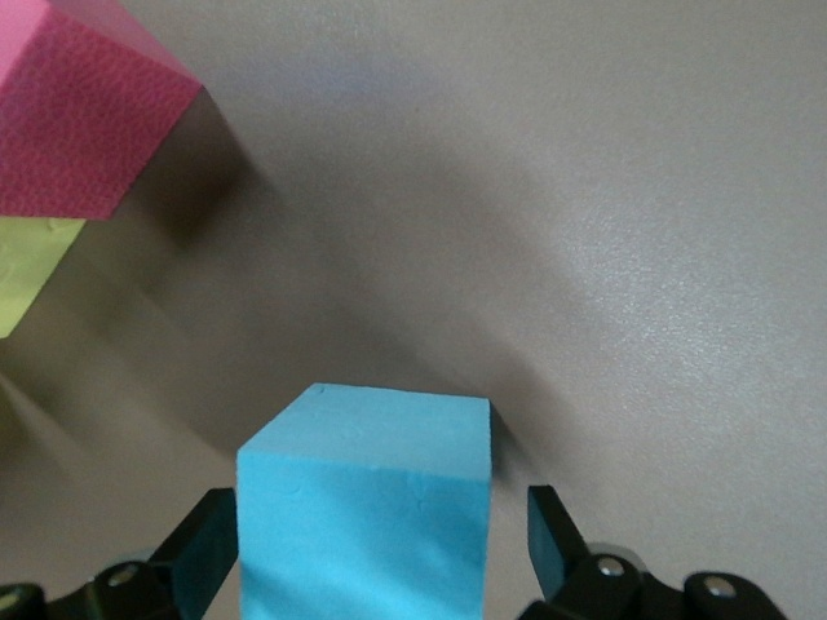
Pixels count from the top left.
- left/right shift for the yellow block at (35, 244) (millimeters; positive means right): -116
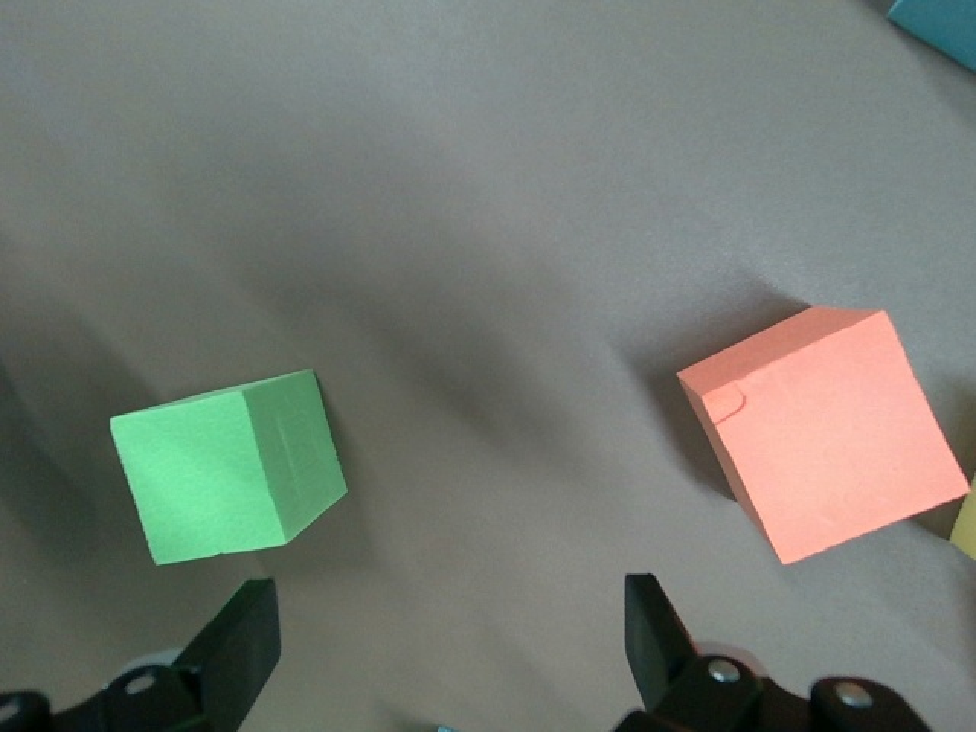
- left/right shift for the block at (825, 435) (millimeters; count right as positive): 113
